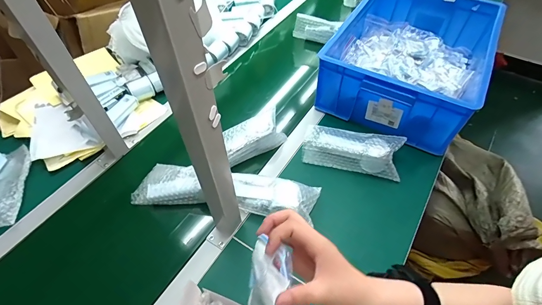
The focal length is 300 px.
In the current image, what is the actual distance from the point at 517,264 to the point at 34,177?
1.443 m

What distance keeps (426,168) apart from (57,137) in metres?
0.877

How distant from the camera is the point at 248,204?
590mm

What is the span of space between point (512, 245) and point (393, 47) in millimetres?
735

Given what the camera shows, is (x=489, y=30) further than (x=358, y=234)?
Yes

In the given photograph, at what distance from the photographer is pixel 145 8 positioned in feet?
0.836

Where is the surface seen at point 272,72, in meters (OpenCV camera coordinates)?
(0.008, -0.447, 1.694)

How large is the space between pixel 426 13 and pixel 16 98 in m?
1.145

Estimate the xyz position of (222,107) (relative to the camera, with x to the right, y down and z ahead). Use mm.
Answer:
(-301, -275, 1851)

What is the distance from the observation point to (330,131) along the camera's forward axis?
0.680 meters

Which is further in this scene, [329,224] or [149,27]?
[329,224]

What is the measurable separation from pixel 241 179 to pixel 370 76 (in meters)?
0.345

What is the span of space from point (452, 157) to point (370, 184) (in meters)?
0.740

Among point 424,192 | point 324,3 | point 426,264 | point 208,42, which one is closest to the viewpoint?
point 424,192

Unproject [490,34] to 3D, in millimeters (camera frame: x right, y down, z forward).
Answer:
(575, -309, 790)

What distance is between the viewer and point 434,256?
1219 millimetres

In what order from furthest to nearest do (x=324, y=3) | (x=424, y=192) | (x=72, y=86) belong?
(x=324, y=3) > (x=424, y=192) > (x=72, y=86)

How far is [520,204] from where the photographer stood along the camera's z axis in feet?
3.190

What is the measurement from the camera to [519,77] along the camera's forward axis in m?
1.770

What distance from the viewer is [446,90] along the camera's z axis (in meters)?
0.728

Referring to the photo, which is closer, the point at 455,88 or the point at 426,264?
the point at 455,88

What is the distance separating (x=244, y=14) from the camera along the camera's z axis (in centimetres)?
106.6

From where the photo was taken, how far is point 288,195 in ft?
1.895
